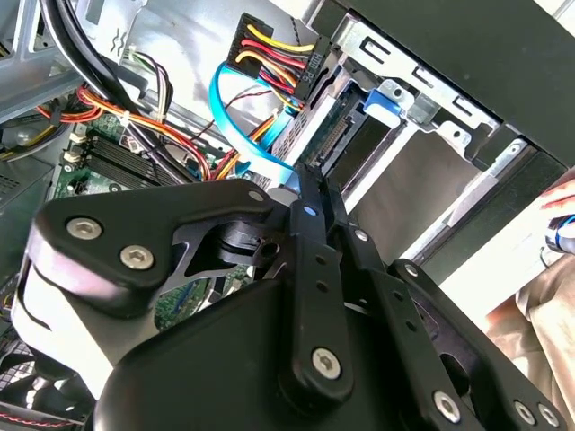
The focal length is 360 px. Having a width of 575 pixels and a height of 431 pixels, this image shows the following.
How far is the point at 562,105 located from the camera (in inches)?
5.52

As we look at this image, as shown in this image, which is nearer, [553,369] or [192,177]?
[192,177]

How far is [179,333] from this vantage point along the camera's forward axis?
0.07 metres

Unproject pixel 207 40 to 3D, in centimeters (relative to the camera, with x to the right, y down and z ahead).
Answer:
(-6.4, -13.9, 28.4)

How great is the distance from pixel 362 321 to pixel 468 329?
34 millimetres

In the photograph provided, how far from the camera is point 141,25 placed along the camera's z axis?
0.28m

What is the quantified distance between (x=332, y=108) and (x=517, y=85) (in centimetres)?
7.5

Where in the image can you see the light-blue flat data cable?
(237,137)

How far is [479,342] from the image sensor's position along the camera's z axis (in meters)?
0.10

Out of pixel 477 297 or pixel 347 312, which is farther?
pixel 477 297

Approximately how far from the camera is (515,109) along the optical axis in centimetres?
14.1

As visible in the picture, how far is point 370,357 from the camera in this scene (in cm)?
7.9

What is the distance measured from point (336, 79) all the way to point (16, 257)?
0.36 metres

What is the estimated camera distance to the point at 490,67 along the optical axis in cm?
13.3

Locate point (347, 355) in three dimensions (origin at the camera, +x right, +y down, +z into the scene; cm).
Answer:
(1.2, 2.7, 6.8)

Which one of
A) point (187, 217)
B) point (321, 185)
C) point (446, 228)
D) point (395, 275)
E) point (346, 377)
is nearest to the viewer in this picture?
point (346, 377)

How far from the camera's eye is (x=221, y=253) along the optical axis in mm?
114

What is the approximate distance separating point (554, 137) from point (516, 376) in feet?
0.36
